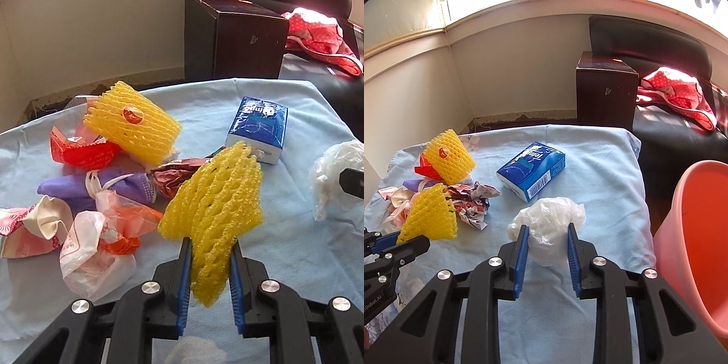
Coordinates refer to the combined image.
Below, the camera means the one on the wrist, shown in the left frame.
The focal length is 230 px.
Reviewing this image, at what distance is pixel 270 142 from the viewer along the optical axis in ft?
0.648

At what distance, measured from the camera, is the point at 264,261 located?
0.158 metres

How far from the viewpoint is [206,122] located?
0.833 feet

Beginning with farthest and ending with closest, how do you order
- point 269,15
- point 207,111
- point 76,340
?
point 269,15
point 207,111
point 76,340

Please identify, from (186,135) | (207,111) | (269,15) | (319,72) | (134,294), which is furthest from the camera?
(319,72)

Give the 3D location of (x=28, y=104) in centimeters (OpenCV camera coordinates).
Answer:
(-93.4, -45.8, 111.1)

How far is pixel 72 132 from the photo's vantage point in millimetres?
253

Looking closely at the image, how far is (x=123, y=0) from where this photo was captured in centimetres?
84.4

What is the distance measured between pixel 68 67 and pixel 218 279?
53.47 inches

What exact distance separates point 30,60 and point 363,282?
148.8 centimetres

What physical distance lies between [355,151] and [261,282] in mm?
135

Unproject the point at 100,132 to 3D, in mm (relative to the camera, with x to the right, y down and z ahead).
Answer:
(-67, -40, 178)

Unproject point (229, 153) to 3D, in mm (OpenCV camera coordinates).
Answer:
(26, -16, 126)

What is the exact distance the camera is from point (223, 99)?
0.277 metres

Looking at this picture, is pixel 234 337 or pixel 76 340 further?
pixel 234 337

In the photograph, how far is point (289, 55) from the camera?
26.44 inches

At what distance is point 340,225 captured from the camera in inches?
6.60

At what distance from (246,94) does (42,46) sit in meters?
1.214

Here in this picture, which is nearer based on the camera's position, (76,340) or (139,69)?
(76,340)

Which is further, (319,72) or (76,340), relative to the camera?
(319,72)

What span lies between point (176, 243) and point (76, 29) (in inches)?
48.46

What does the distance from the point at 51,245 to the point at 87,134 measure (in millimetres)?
118

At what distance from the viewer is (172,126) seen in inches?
8.06
